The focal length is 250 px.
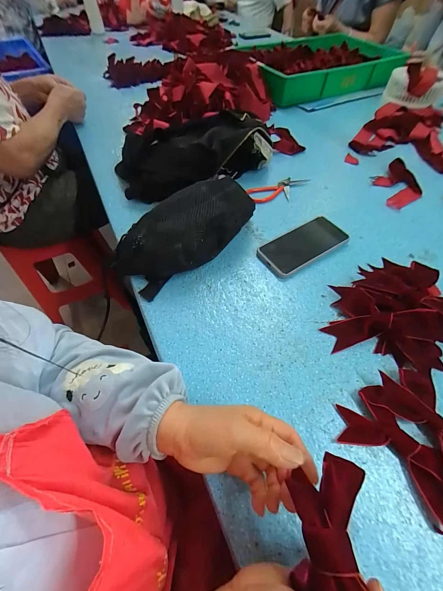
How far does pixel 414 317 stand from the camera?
0.325m

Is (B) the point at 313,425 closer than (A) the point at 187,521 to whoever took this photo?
Yes

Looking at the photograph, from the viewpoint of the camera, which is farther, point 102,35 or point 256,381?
point 102,35

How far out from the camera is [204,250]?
1.303 ft

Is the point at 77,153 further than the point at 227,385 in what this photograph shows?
Yes

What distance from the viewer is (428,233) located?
47.5cm

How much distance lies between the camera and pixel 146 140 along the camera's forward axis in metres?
0.527

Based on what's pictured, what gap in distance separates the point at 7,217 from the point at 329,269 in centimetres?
78.8

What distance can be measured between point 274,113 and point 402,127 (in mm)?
357

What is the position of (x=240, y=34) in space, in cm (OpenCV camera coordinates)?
(9.7, -133.8, 127.8)

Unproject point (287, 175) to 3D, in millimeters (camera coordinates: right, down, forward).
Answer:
(152, -278, 578)

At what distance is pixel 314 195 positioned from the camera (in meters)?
0.539

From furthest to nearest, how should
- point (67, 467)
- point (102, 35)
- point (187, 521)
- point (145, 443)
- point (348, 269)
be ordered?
point (102, 35)
point (348, 269)
point (187, 521)
point (145, 443)
point (67, 467)

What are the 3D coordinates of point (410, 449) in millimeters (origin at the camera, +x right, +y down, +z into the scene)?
(204, 166, 270)

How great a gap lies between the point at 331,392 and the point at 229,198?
1.080ft

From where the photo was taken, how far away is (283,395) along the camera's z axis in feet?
1.036

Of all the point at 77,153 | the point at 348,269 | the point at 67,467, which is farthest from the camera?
the point at 77,153

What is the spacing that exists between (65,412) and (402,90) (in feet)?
3.534

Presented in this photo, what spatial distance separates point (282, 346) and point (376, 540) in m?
0.208

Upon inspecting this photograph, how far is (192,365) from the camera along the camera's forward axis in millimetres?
337

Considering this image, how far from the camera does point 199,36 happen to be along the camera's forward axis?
1070mm

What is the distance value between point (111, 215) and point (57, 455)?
0.443 meters

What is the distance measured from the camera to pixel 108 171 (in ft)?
1.926
